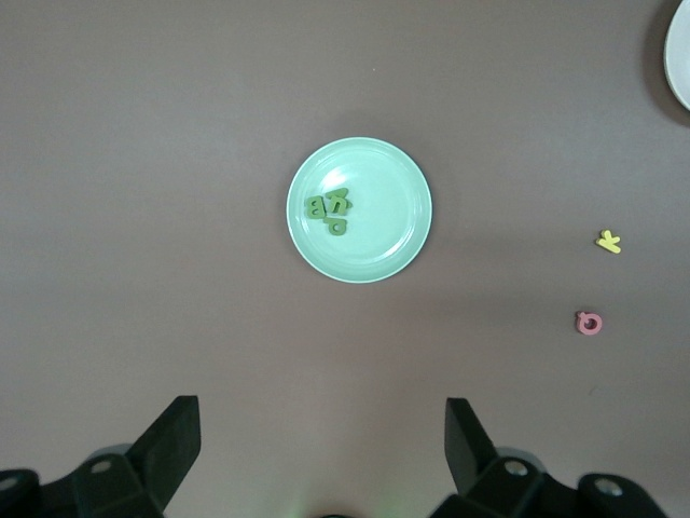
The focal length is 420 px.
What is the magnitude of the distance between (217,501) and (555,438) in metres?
0.561

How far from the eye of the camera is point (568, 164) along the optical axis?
0.572 meters

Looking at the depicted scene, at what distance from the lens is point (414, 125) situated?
573 mm

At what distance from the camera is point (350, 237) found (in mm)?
602

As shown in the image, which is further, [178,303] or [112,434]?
[112,434]

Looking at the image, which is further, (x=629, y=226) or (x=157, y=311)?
(x=157, y=311)

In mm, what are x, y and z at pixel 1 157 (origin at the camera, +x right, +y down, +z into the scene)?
(-510, -157, 610)

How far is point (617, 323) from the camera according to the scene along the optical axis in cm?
60.8

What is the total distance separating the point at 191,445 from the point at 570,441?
677 mm

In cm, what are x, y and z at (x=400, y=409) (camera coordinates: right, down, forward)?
(8.1, 22.7, 65.0)

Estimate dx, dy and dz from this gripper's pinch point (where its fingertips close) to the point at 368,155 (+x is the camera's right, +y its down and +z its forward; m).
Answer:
(0.038, -0.211, 0.415)

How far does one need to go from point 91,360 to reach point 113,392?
0.062 meters

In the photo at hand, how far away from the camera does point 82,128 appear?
23.51 inches

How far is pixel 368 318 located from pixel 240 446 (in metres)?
0.301

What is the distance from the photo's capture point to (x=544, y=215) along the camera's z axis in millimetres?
586

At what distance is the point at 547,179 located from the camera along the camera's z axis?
22.70 inches

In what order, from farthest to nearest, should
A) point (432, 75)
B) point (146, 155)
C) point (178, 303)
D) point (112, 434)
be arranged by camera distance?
1. point (112, 434)
2. point (178, 303)
3. point (146, 155)
4. point (432, 75)

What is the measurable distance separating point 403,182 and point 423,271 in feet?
0.428

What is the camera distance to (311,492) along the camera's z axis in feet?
2.249

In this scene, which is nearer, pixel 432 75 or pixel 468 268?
pixel 432 75

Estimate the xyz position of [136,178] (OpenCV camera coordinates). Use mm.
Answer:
(-310, -124, 606)

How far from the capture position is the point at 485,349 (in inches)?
24.64

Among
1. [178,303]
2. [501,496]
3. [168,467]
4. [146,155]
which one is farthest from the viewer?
[178,303]

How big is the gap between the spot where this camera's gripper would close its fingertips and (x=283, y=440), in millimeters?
562

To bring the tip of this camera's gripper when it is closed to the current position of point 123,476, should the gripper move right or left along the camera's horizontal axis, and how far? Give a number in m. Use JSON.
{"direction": "left", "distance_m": 0.044}

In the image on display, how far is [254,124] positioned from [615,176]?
50.4cm

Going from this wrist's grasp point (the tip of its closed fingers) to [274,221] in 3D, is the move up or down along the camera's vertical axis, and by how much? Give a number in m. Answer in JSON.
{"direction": "up", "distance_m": 0.123}
